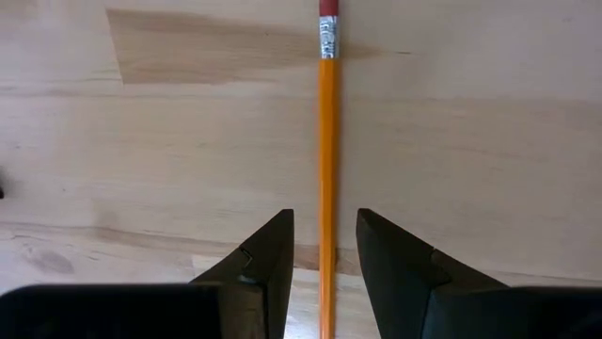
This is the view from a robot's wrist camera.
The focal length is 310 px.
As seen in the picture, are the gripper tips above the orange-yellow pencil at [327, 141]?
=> no
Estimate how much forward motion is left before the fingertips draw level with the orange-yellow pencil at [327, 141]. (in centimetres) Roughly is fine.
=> 3
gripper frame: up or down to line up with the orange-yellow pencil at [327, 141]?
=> up
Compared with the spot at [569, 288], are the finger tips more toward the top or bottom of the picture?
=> top
